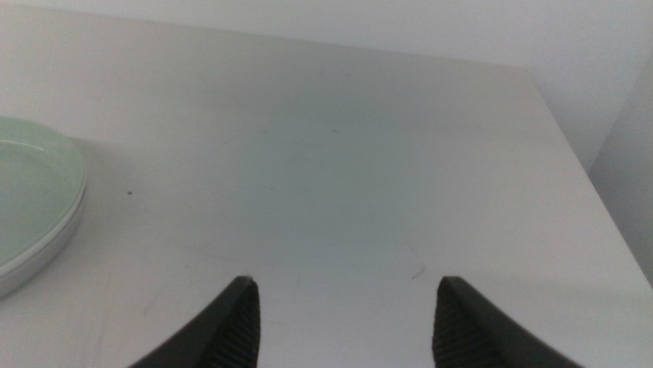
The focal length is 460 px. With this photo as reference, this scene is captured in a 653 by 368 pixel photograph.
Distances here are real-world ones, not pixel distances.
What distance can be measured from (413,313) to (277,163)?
6.73 inches

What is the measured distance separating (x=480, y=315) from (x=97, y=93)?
0.46 m

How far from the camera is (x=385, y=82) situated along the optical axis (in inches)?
20.68

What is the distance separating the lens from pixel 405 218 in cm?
33.8

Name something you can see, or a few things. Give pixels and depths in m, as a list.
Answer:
- bowl (31,194): 0.315 m

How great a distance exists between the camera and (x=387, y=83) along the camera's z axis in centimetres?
52.3

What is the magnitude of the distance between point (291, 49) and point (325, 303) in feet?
1.30

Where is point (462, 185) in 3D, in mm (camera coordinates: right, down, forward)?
(116, -1, 374)

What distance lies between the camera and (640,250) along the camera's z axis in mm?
540

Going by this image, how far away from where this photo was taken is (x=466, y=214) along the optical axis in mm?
346

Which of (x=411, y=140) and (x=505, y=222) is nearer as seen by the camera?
(x=505, y=222)

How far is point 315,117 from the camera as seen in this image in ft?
1.47

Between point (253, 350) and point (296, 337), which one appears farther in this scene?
point (296, 337)

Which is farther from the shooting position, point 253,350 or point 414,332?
point 414,332

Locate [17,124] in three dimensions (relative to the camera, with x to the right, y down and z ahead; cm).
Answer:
(-23.5, -4.8, 36.0)

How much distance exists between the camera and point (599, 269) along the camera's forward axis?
31.0 cm

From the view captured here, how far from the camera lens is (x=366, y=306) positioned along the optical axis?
0.894ft

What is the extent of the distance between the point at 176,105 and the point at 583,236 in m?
0.37
